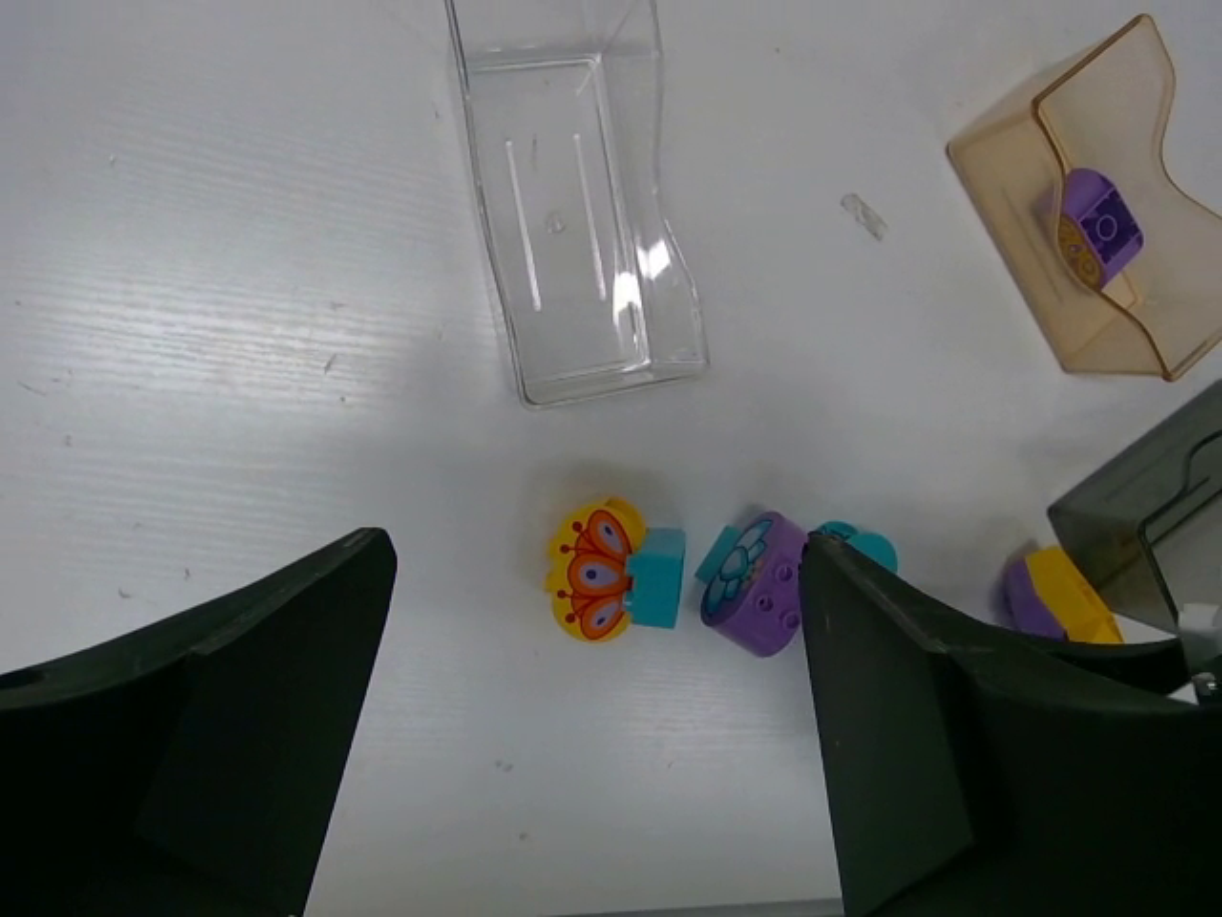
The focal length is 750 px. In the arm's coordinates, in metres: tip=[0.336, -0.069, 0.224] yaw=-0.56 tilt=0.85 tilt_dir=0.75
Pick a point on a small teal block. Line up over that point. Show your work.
Small teal block: at (655, 568)
Going straight down, the gripper lands at: (475, 469)
Gap right in the image: about 0.070 m
Gap up in the image: about -0.038 m
Image right, in the arm's axes = (cos(yaw), sin(yaw)) = (cos(-0.56), sin(-0.56)) = (0.847, -0.531)
Image up, in the arm's axes = (-sin(yaw), cos(yaw)) = (0.531, 0.847)
Move = gap right * image right + gap up * image up = 0.070 * (0.847, -0.531) + (-0.038) * (0.531, 0.847) = (0.039, -0.069) m
Goal = tip + move = (0.336, -0.069) + (0.039, -0.069) = (0.375, -0.138) m
Length of the move = sqrt(0.039^2 + (-0.069)^2) = 0.079 m
Lined up before the move (within 0.02 m)? 0.079 >= 0.02, so no
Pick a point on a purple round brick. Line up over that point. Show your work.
Purple round brick: at (749, 602)
Going straight down, the gripper lands at: (475, 469)
Gap right in the image: about 0.115 m
Gap up in the image: about -0.057 m
Image right, in the arm's axes = (cos(yaw), sin(yaw)) = (cos(-0.56), sin(-0.56)) = (0.847, -0.531)
Image up, in the arm's axes = (-sin(yaw), cos(yaw)) = (0.531, 0.847)
Move = gap right * image right + gap up * image up = 0.115 * (0.847, -0.531) + (-0.057) * (0.531, 0.847) = (0.067, -0.109) m
Goal = tip + move = (0.336, -0.069) + (0.067, -0.109) = (0.403, -0.178) m
Length of the move = sqrt(0.067^2 + (-0.109)^2) = 0.128 m
Lined up before the move (within 0.02 m)? 0.128 >= 0.02, so no
